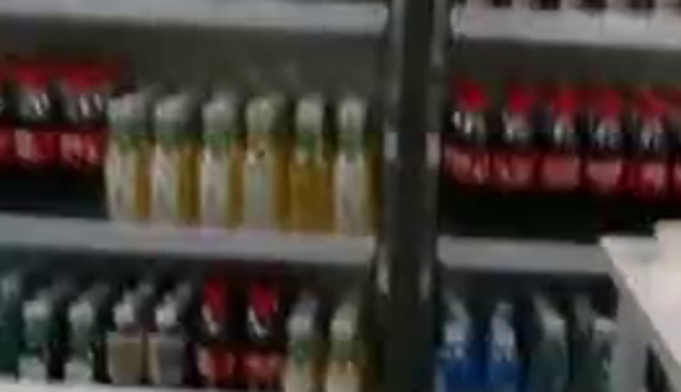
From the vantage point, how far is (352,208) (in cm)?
136.4

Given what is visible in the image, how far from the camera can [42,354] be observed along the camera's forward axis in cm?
143.9

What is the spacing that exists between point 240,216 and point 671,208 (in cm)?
69.0

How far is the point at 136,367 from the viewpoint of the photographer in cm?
142.0

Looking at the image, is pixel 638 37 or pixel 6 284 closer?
pixel 638 37

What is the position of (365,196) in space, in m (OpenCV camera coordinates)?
(0.042, 0.001, 1.361)

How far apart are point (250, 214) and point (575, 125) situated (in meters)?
0.531

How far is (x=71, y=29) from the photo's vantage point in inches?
65.14

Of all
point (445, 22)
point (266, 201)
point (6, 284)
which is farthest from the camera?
point (6, 284)

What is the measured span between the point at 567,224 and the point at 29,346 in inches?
35.33

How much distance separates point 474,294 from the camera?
1514 millimetres

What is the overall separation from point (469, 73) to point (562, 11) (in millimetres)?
229

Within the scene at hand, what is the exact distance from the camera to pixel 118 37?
165.8cm

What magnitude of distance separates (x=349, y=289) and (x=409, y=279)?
299mm

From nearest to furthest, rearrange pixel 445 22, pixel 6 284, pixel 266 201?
pixel 445 22 < pixel 266 201 < pixel 6 284

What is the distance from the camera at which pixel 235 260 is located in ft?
5.032

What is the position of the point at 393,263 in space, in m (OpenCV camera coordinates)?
(0.081, 0.101, 1.271)

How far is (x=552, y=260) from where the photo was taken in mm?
1321

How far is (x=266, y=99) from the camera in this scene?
143.7 centimetres

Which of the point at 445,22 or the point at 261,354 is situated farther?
the point at 261,354

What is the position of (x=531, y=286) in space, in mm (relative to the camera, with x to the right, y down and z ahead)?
(343, 163, 1513)

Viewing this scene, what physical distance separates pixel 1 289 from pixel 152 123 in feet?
1.264
